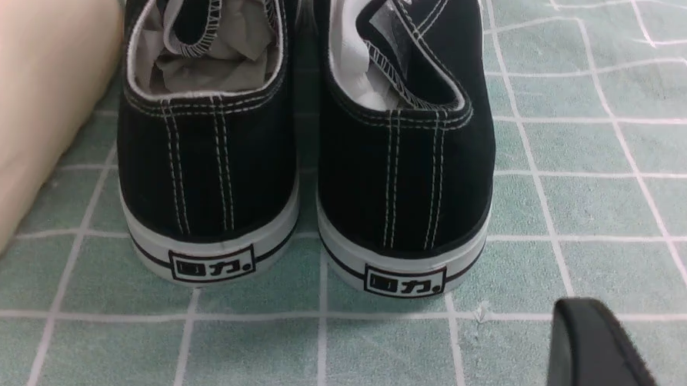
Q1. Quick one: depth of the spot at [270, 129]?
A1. roughly 251 millimetres

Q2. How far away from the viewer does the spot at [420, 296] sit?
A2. roughly 264 millimetres

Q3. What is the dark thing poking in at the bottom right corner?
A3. Probably part of the gripper

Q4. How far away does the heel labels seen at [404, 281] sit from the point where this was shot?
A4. roughly 256 millimetres

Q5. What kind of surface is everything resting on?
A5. A green cloth with white grid lines

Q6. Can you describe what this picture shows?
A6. A pair of black canvas shoes with white soles is seen from behind on a green checked cloth, with a pale rounded object at the left edge and a dark gripper part at the lower right.

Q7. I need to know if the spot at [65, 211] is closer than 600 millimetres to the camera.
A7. yes

